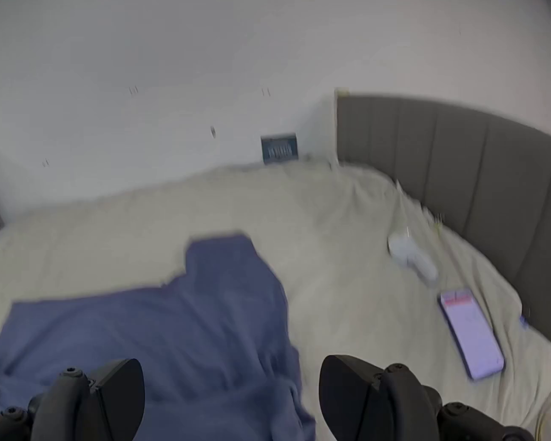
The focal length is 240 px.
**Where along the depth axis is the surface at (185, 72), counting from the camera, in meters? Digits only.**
0.931

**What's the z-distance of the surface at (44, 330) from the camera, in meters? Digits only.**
0.276

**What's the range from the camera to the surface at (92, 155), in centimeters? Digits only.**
97.4

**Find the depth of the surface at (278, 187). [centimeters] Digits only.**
77.4

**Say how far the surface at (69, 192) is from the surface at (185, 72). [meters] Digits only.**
0.905

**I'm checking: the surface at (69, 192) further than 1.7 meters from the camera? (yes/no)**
No

